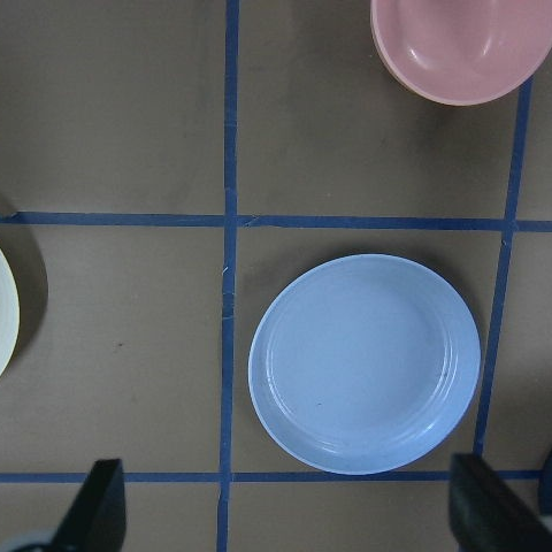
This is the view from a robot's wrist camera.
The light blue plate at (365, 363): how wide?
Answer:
About 20.0cm, judging by the image.
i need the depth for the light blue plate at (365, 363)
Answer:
I'd say 47.9cm.
